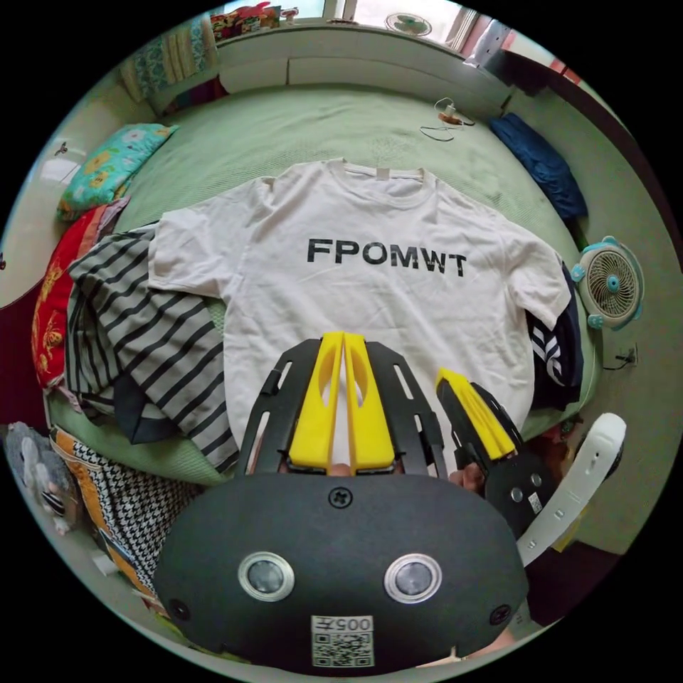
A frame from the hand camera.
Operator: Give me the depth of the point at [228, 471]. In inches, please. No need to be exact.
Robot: approximately 11 in
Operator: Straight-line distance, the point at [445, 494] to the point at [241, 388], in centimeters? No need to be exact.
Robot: approximately 30 cm
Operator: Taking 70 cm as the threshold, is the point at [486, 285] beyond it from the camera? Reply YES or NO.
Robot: NO
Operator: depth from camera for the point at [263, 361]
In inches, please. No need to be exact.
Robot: approximately 12 in
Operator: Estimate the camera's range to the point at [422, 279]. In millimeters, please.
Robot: approximately 322 mm
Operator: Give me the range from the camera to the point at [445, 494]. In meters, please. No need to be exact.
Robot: approximately 0.05 m
